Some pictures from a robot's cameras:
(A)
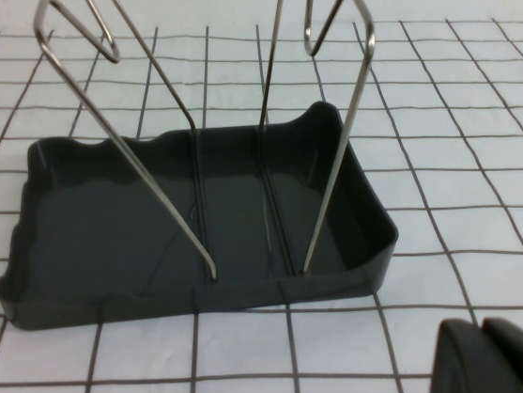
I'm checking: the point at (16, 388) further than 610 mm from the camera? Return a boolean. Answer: False
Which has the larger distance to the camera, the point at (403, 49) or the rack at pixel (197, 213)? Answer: The point at (403, 49) is more distant.
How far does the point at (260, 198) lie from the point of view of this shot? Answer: About 375 mm from the camera.
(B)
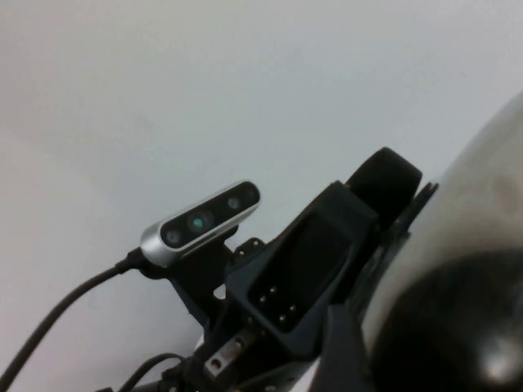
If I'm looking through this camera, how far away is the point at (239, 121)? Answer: The camera is 588 mm from the point at (239, 121).
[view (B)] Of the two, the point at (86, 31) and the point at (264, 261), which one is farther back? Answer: The point at (86, 31), I'd say.
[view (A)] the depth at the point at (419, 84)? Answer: Somewhere near 498 mm.
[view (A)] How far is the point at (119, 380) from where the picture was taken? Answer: About 269 mm.
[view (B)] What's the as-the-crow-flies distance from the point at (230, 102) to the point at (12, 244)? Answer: I get 319 mm.
